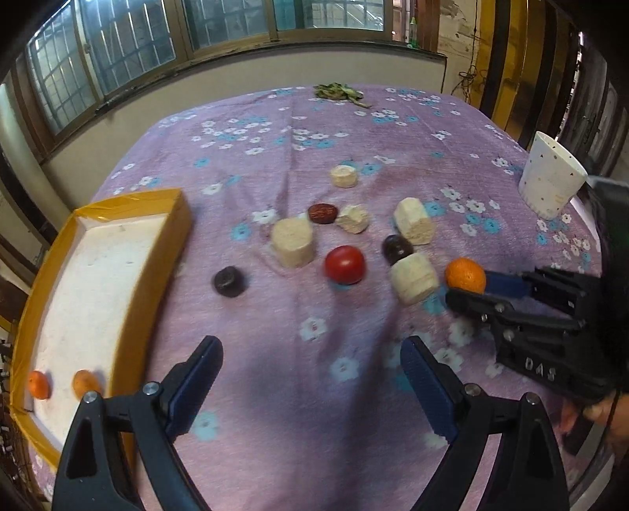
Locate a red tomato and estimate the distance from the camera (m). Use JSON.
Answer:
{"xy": [345, 265], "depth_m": 0.173}

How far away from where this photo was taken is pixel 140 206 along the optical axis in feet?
0.766

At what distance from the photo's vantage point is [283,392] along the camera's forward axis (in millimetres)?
146

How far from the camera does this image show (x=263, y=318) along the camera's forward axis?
0.177m

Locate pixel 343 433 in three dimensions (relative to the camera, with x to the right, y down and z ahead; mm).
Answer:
(21, 104, 128)

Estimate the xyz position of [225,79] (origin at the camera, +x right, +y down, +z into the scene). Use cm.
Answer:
(-41.7, -94.0, 85.6)

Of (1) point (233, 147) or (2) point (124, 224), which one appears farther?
(1) point (233, 147)

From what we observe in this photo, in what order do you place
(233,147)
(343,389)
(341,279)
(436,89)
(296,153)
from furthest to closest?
(436,89) > (233,147) > (296,153) > (341,279) > (343,389)

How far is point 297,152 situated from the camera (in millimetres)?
296

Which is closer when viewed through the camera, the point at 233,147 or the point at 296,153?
the point at 296,153

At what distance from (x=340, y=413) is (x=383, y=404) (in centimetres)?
2.9

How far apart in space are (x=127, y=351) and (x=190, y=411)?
114 mm

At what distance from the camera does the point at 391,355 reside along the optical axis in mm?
154

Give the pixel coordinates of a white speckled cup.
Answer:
[550, 181]

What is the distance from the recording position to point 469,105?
0.446 metres

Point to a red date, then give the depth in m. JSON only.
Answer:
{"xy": [322, 212], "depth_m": 0.213}

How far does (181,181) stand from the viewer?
0.293 metres

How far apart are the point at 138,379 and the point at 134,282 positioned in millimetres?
106

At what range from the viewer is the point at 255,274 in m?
0.198

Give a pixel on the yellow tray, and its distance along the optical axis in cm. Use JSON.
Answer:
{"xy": [173, 252], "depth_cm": 20.3}

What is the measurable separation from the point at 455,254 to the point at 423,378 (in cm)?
15.6
